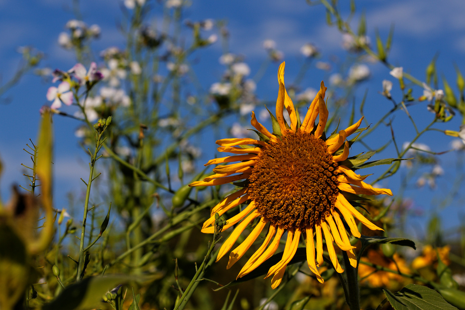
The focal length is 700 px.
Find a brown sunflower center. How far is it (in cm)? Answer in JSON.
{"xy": [294, 182], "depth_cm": 49.4}
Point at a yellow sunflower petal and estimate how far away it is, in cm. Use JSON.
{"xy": [284, 102], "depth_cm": 51.5}
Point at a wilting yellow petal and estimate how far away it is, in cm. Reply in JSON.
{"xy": [245, 244], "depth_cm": 51.2}
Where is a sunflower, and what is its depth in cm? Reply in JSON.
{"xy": [289, 189], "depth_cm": 49.5}
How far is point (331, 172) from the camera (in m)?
0.488
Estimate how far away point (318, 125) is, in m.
0.492
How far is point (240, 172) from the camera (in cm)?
51.7
